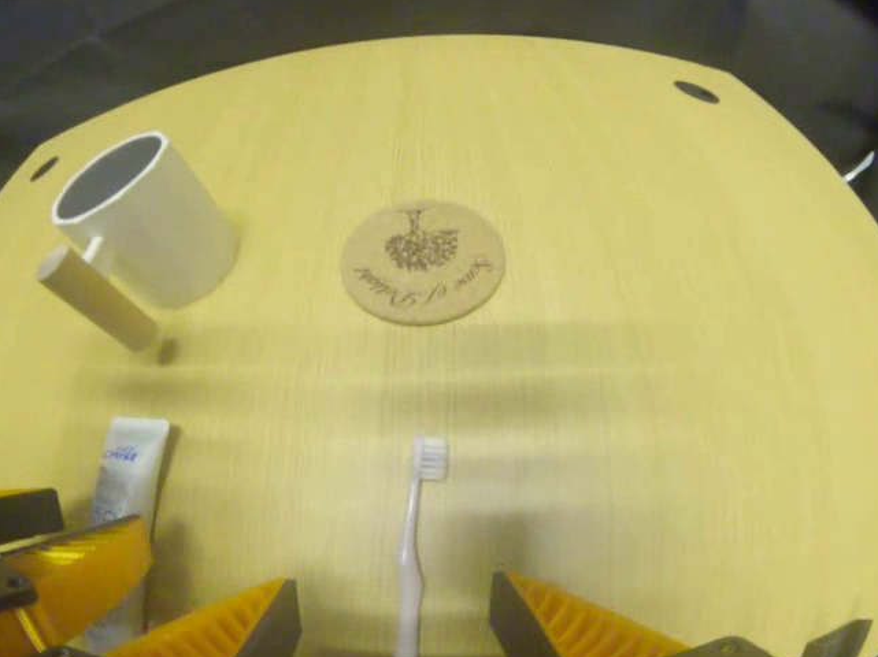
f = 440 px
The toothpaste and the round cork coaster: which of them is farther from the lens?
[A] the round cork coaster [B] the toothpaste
[A]
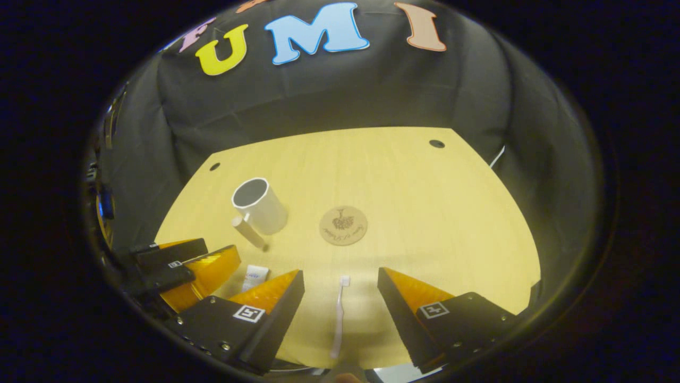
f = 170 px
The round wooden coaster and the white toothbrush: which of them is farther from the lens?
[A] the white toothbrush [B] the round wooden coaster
[B]
